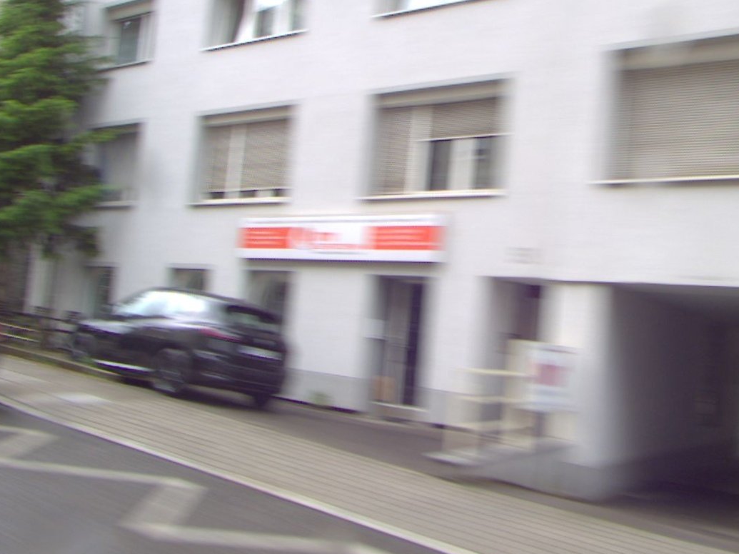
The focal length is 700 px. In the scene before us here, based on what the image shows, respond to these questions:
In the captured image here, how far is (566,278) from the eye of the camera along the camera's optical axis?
32.0ft

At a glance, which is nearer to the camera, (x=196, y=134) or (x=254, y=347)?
(x=254, y=347)

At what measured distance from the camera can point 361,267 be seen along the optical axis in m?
12.6

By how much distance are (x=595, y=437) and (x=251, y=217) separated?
7.99 metres

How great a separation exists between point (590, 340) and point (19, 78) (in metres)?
13.3

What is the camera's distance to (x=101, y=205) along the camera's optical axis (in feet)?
58.7

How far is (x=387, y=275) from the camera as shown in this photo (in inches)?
485

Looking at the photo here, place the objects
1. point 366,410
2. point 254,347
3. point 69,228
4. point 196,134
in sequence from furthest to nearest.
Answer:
1. point 69,228
2. point 196,134
3. point 366,410
4. point 254,347

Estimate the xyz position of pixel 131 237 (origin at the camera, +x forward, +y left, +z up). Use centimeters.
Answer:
(1678, 520, 82)

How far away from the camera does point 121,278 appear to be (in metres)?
16.8

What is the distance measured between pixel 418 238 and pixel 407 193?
1.12 meters

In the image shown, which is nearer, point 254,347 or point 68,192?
point 254,347

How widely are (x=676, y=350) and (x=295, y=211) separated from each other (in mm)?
7621

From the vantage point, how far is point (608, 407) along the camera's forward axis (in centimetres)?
983

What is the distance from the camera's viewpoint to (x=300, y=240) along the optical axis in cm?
1345

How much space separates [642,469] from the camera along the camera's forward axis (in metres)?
11.2

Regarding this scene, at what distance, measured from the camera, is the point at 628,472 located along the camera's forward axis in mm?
10602

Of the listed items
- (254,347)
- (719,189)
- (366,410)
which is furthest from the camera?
(366,410)

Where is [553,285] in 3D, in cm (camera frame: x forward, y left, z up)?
(1139, -305, -14)

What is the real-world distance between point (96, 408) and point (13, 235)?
8163 mm

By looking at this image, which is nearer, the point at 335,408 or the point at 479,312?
the point at 479,312

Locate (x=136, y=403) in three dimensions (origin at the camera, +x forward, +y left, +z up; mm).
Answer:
(9475, 2926, -1576)

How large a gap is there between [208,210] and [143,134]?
9.54 feet
